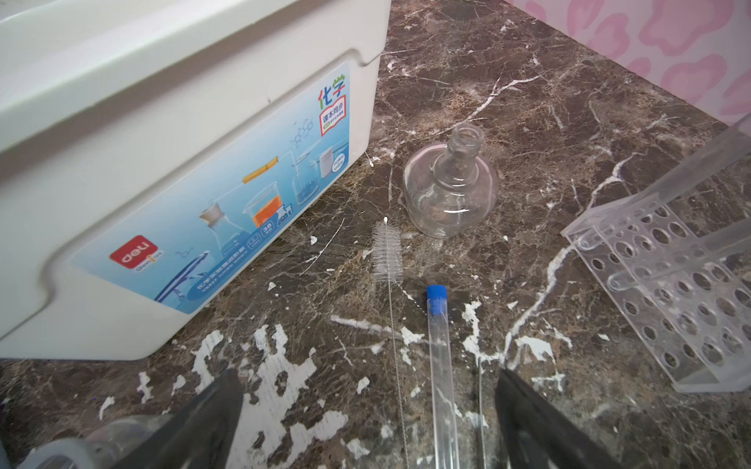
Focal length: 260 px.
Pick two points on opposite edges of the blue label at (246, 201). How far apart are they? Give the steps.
True size ≈ 17.9 cm
Edges: (126, 288), (349, 127)
Apparent size = √((349 - 126)² + (288 - 127)²) = 275 px
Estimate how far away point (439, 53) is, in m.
0.396
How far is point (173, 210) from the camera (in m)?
0.134
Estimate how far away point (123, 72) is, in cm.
8.0
